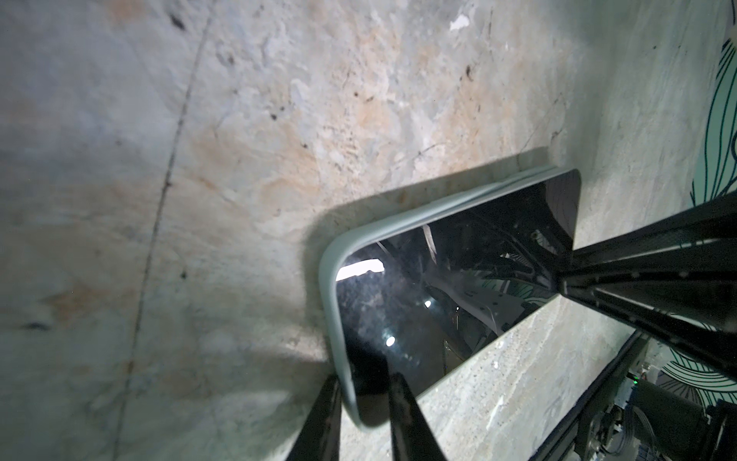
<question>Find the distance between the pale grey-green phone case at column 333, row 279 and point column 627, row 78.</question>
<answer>About 0.267 meters</answer>
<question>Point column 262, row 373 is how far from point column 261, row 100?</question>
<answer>About 0.075 meters</answer>
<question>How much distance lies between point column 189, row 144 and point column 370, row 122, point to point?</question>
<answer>About 0.052 meters</answer>
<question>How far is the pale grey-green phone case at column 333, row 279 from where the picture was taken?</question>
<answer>About 0.077 meters</answer>
